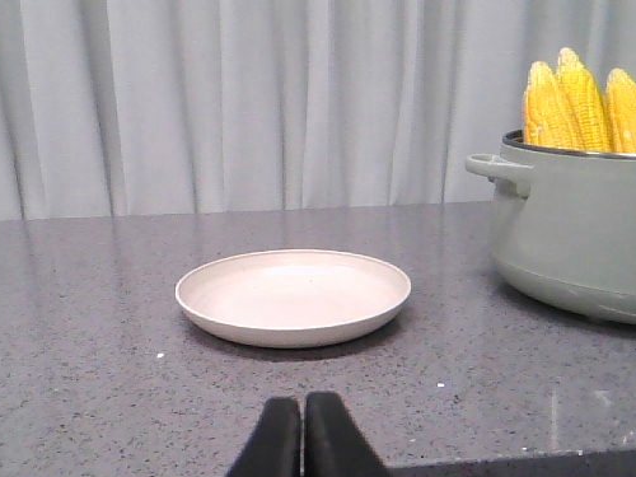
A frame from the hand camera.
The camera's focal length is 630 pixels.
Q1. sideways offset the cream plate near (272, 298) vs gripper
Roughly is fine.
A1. Left: 2 cm.

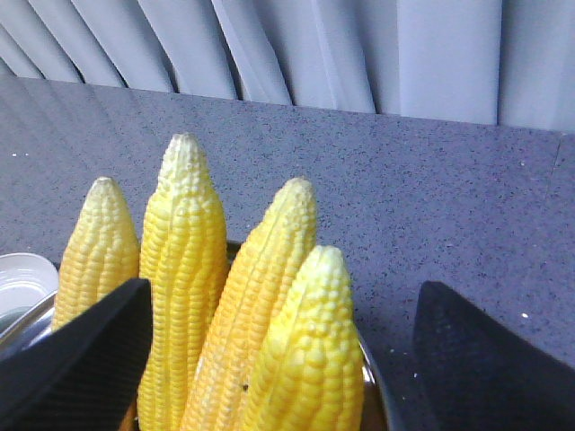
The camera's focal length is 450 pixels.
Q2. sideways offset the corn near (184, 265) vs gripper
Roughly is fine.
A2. Left: 5 cm.

